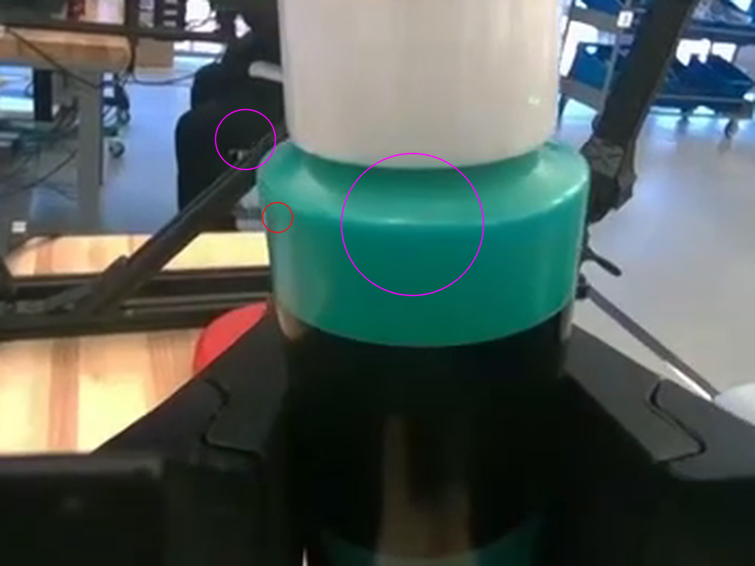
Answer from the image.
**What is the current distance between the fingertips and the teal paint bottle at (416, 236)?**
From the fingertips, the distance to the teal paint bottle at (416, 236) comes to 51 mm.

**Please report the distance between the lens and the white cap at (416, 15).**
In this image, the depth of the white cap at (416, 15) is roughly 58 mm.

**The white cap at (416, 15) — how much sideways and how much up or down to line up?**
To aim the arm at the white cap at (416, 15), jog it 5 mm left and 49 mm up.

